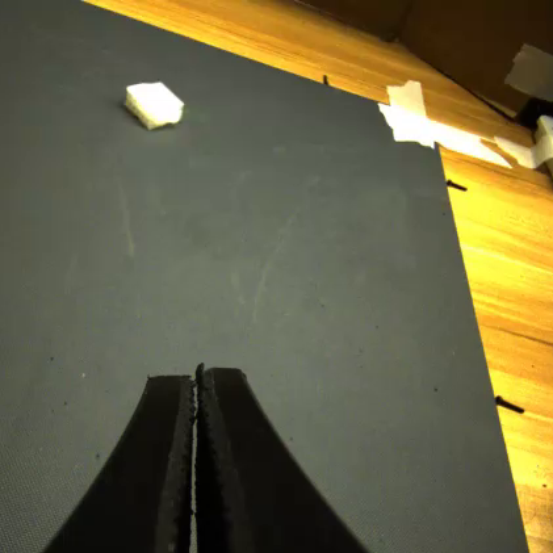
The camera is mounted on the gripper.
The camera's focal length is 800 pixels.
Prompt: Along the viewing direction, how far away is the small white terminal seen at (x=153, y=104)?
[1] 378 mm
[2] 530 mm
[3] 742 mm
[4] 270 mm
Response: 1

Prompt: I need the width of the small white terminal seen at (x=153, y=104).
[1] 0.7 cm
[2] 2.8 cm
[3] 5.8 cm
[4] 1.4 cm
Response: 2

